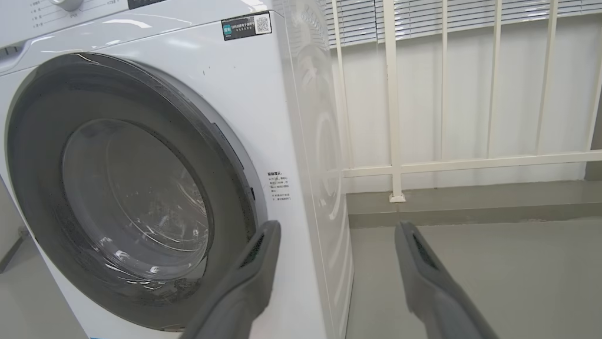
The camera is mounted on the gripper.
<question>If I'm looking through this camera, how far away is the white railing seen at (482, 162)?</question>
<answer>120.9 centimeters.</answer>
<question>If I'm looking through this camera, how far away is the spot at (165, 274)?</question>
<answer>56.6 centimeters.</answer>
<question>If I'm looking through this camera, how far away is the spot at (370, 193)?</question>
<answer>144.1 centimeters.</answer>
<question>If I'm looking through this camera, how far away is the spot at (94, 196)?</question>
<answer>58.6 centimeters.</answer>
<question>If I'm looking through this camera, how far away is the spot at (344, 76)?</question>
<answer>134.6 centimeters.</answer>
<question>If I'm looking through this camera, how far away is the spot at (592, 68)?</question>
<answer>103.7 centimeters.</answer>
